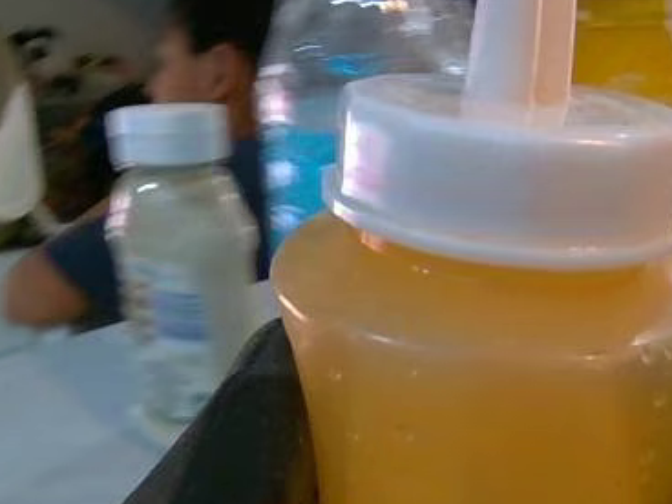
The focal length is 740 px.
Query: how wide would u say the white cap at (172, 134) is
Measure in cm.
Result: 2.2 cm
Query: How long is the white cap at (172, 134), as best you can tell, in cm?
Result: 4.6 cm
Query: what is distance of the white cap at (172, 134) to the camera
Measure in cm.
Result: 27.0 cm
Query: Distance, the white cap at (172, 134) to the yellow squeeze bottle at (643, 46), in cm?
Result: 18.7 cm
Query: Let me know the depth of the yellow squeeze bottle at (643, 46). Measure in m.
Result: 0.140 m
